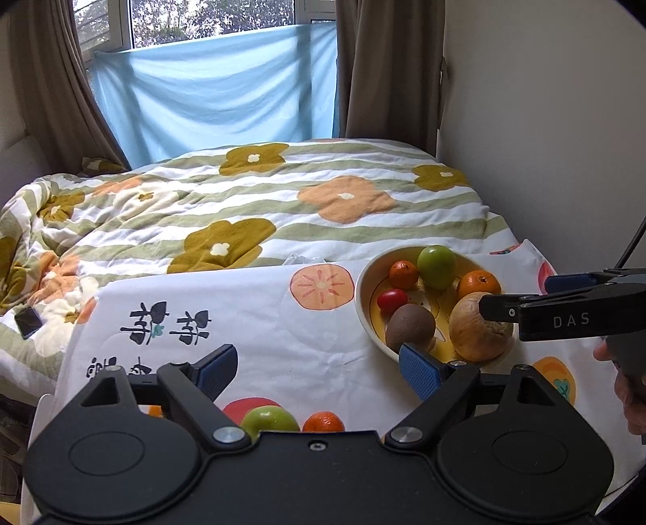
**Could you figure out which of the brown kiwi at (410, 325) and the wall at (545, 121) is farther away?**
the wall

**In this picture, how far from the camera is the tangerine at (323, 422)? No need to be exact.**
about 23 cm

**Range to the cream bowl at (363, 283)? No need to be exact.**
about 35 cm

